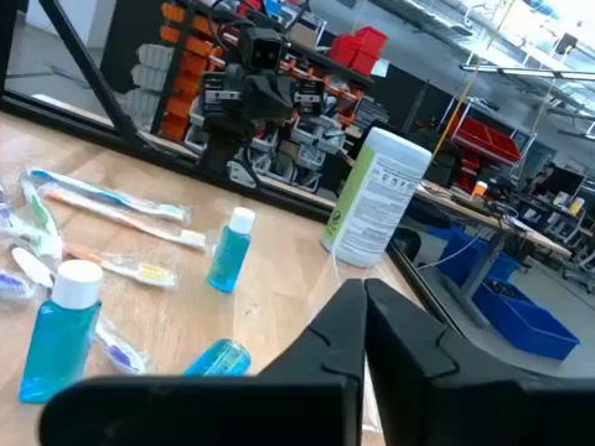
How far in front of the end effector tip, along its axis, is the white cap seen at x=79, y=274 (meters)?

0.103m

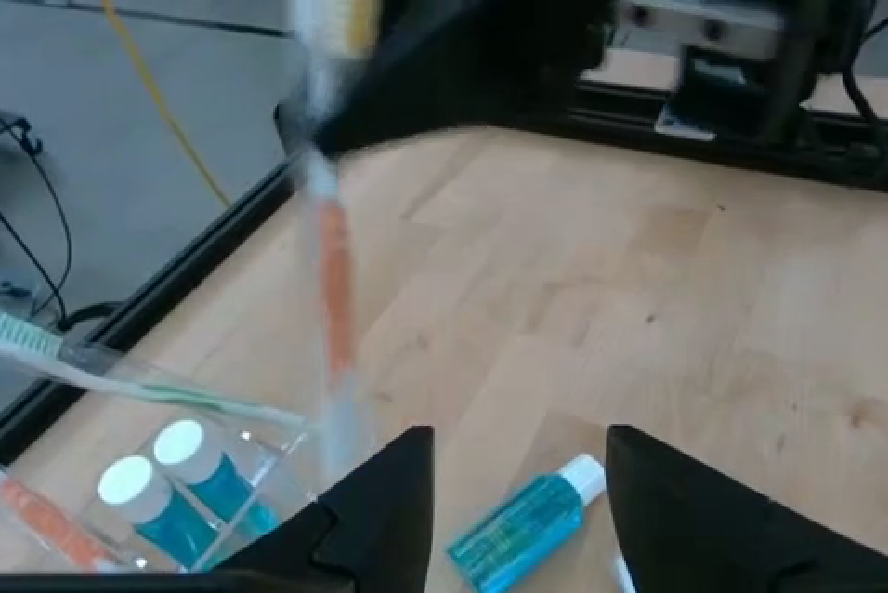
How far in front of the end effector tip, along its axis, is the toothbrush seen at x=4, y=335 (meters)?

0.116m

